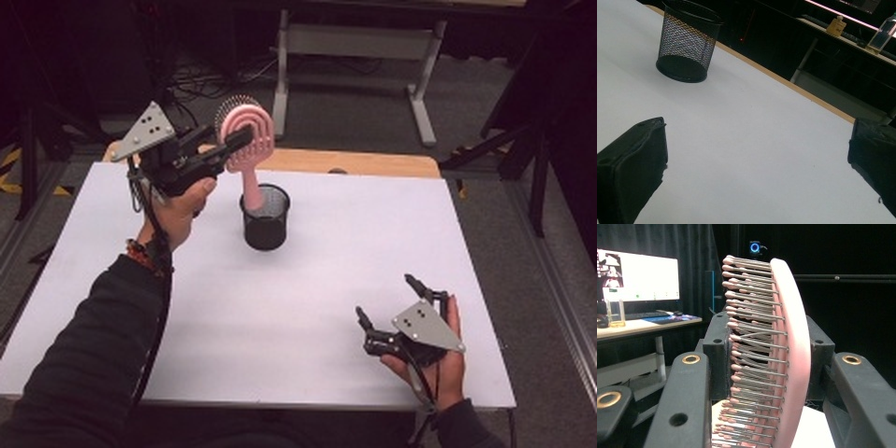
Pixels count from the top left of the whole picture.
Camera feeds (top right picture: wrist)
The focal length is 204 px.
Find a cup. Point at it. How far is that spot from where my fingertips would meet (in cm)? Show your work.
Where the fingertips would meet: at (755, 123), depth ≈ 11.2 cm
Cup: at (684, 42), depth ≈ 27.9 cm
Forward = object depth − fingertip depth = 27.9 − 11.2 = 16.7 cm
Right of the fingertips ≈ -8.5 cm
Down from the fingertips ≈ -10.2 cm
Distance = √(forward² + right² + down²) = √(16.7² + (-8.5)² + (-10.2)²) = 21.3 cm
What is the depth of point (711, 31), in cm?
28.2
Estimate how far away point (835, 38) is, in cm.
105.0
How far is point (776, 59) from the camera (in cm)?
173.3
